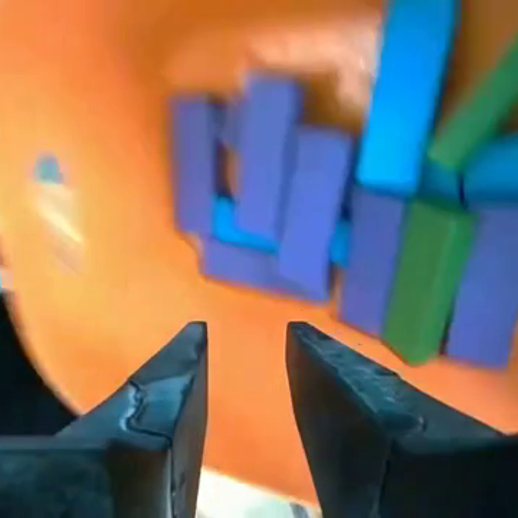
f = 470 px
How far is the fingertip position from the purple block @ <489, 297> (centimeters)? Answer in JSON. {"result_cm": 14.5}
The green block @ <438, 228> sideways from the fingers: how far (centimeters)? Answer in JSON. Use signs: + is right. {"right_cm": 8.9}
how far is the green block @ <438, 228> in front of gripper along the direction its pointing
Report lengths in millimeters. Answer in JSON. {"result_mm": 96}
